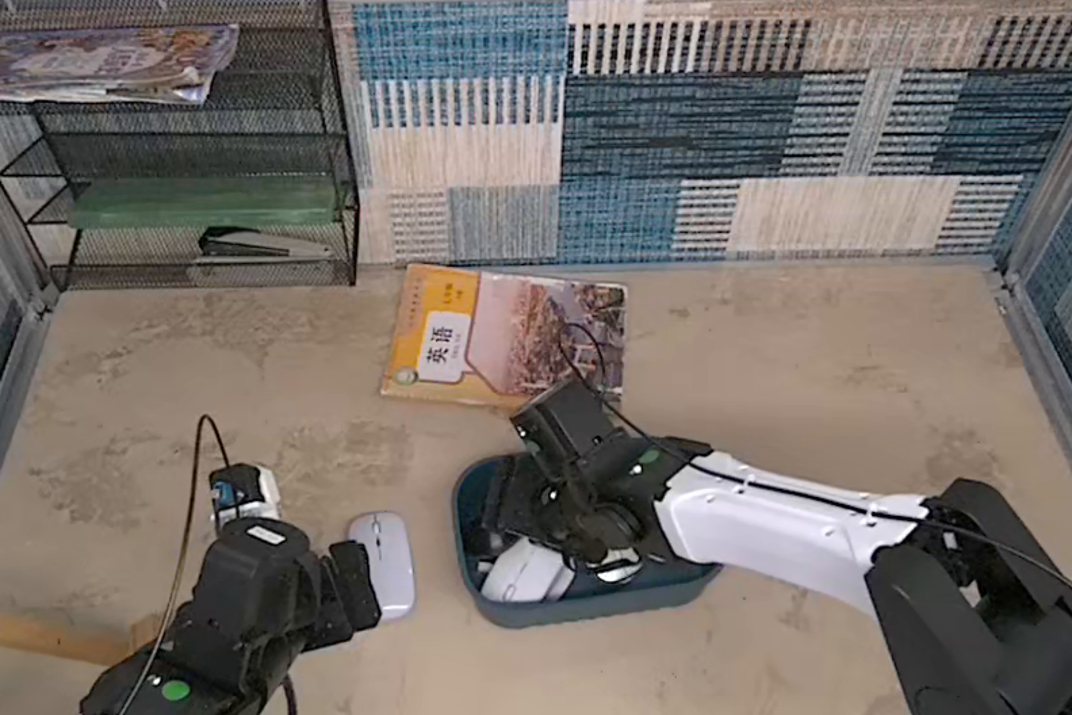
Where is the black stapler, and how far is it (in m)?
(218, 241), 1.114 m
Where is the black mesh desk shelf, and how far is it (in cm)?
(131, 133), 110.7 cm
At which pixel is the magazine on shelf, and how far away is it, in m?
(175, 62), 0.887 m
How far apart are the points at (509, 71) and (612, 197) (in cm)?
20.6
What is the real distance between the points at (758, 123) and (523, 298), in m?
0.323
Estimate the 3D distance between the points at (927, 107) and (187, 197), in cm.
81.2
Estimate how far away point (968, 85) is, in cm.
108.0
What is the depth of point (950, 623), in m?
0.515
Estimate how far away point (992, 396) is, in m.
1.117
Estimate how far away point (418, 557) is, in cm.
97.7
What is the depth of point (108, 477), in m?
1.051
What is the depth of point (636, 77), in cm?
106.8
